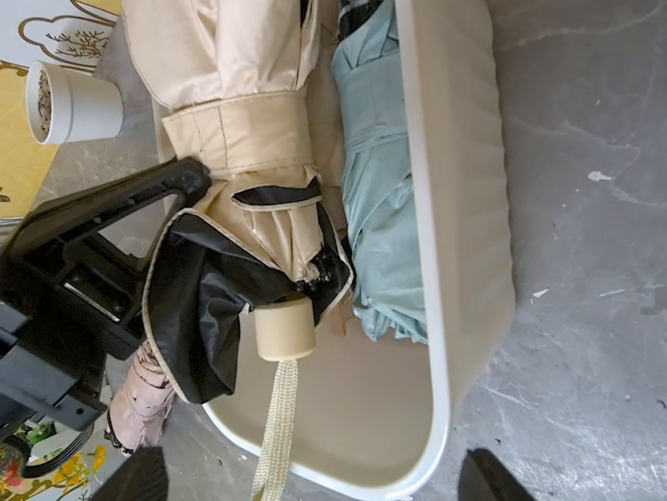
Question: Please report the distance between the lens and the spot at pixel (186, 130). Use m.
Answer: Depth: 0.190 m.

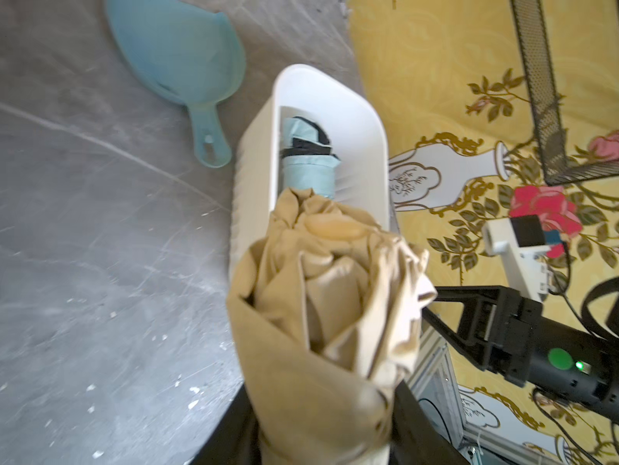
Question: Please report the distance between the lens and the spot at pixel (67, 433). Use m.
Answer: Depth: 0.235 m.

